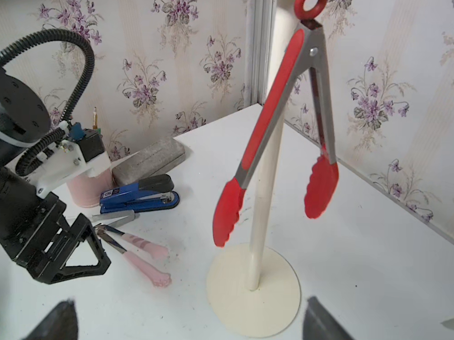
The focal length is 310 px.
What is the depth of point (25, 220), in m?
0.300
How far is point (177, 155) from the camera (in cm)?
67.8
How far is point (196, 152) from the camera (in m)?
0.725
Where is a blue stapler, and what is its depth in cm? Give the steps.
Location: (150, 195)
Opposite edges: (100, 198), (173, 190)
Size in pixels = sqrt((173 - 100)^2 + (198 - 190)^2) = 73 px
Physical size: about 14.2 cm
Depth = focal length * physical size / size in pixels = 310 * 14.2 / 73 = 60.3 cm
